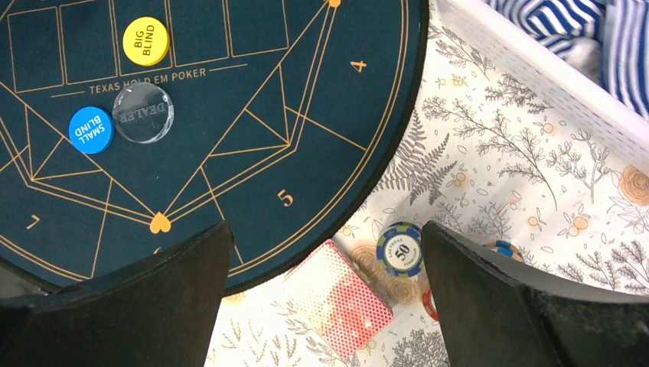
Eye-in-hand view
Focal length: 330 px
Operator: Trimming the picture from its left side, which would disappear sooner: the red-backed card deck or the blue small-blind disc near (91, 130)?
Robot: the blue small-blind disc
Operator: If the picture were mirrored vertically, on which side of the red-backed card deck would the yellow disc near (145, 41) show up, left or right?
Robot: left
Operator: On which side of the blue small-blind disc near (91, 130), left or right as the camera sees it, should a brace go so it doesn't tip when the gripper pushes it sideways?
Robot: left
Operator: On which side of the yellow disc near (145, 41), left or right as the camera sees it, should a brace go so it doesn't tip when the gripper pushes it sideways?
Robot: left
